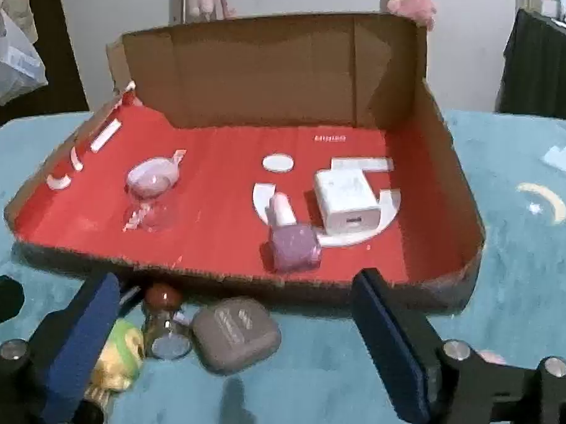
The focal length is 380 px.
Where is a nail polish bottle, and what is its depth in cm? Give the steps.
Location: (296, 248)
Opposite edges: (271, 234), (313, 228)
Span in pixels = sqrt((313 - 271)^2 + (234 - 228)^2) = 42 px
Actual span ≈ 3.2 cm
Distance from the camera = focal length * actual span / span in pixels = 380 * 3.2 / 42 = 29.0 cm
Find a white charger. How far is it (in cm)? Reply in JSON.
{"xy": [348, 204], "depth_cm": 29.2}
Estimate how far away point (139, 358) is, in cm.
21.3
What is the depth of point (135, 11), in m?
1.425
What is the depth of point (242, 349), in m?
0.211
